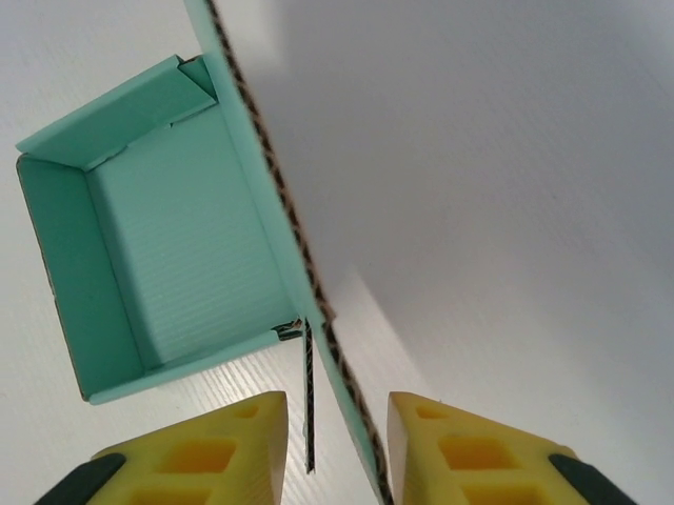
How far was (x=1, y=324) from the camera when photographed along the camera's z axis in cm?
26.3

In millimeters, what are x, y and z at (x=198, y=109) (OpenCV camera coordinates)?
(-82, -83, 238)

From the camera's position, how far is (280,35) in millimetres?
231

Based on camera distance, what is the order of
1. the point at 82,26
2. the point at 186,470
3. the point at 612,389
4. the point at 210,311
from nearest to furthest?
the point at 186,470
the point at 612,389
the point at 210,311
the point at 82,26

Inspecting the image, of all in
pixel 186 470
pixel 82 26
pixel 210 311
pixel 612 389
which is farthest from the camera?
pixel 82 26

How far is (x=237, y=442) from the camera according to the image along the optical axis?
2.70 inches

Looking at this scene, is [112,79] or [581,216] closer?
[581,216]

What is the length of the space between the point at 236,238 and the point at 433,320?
115mm

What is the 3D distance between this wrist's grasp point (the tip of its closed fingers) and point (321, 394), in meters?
0.13

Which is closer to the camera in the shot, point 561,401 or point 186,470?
point 186,470

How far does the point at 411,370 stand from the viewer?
205mm

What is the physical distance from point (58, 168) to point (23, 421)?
6.27 inches

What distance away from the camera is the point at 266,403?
8.2 cm

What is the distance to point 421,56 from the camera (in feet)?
0.70

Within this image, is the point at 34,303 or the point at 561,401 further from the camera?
the point at 34,303

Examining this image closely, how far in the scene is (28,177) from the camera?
22.5cm

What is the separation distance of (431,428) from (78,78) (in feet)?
0.98

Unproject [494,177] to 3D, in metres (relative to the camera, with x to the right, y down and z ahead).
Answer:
(0.076, -0.037, 0.201)

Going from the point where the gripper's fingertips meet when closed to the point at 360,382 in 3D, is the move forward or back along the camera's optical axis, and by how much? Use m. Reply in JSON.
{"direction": "forward", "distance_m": 0.116}

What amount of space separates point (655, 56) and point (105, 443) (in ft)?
1.12

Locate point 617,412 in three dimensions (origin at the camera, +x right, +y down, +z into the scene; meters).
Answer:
(0.126, 0.073, 0.183)

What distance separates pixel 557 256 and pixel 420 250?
0.209 feet

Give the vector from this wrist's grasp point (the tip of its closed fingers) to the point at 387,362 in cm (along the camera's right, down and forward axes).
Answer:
(2.3, 2.0, 11.4)

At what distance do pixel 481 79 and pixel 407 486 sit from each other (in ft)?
0.63

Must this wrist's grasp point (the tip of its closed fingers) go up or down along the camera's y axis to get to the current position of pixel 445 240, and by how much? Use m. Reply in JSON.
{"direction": "up", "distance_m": 0.041}

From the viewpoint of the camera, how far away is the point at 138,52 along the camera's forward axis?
0.25m

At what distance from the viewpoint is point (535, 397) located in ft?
0.63
